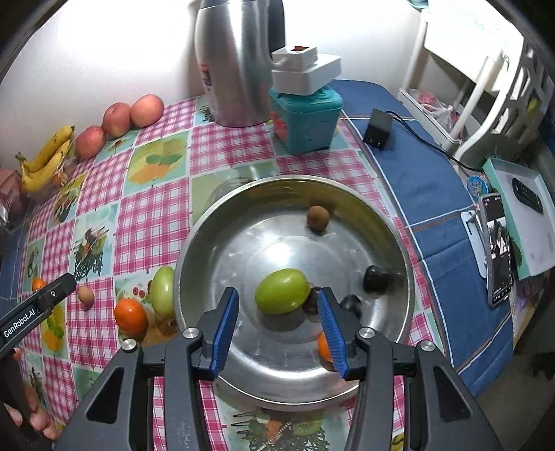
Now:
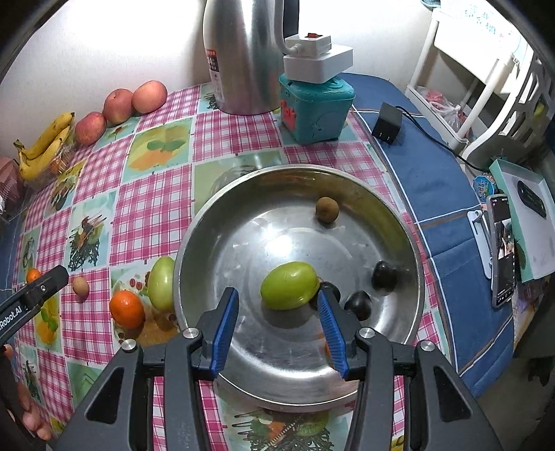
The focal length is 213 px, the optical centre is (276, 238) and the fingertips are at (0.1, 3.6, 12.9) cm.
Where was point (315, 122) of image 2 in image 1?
[305, 132]
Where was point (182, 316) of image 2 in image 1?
[182, 321]
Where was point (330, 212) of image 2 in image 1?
[320, 220]
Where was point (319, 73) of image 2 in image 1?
[306, 85]
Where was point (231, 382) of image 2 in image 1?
[230, 383]
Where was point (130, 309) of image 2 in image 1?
[133, 315]
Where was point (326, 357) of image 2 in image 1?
[319, 358]
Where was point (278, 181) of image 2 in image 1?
[271, 192]
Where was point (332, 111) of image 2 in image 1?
[321, 121]
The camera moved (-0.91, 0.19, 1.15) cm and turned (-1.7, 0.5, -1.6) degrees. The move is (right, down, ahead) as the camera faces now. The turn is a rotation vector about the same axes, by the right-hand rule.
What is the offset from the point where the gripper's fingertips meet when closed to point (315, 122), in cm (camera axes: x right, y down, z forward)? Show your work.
In image 1: (305, 132)
Lens distortion: too large to triangulate
Depth by eye ≈ 22.9 cm
Right of the camera ≈ 4.7 cm
Down from the camera ≈ -14.2 cm
From the fingertips = (right, down, depth) - fingertips = (4.7, -14.2, 22.9) - (0.1, 3.6, 12.9) = (4.6, -17.8, 10.0) cm
Between the fingers? no
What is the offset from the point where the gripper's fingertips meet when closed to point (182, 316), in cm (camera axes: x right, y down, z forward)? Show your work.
In image 1: (182, 321)
Lens distortion: too large to triangulate
Depth by eye ≈ 15.9 cm
Right of the camera ≈ -8.0 cm
Down from the camera ≈ 6.6 cm
From the fingertips = (right, down, depth) - fingertips = (-8.0, 6.6, 15.9) - (0.1, 3.6, 12.9) = (-8.1, 3.0, 3.0) cm
Between the fingers? no
